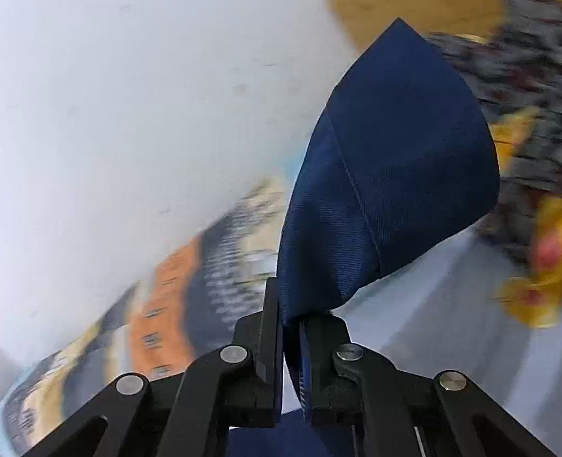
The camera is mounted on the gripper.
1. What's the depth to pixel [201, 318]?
Looks like 572 millimeters.
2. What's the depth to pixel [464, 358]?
Looks like 329 millimeters.
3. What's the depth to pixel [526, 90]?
Looks like 329 millimeters.
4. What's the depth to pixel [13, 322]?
Looks like 1018 millimeters.
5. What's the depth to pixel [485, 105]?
Looks like 373 millimeters.
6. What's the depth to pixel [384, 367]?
Looks like 72 millimeters.
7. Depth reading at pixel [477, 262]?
Roughly 410 millimeters.
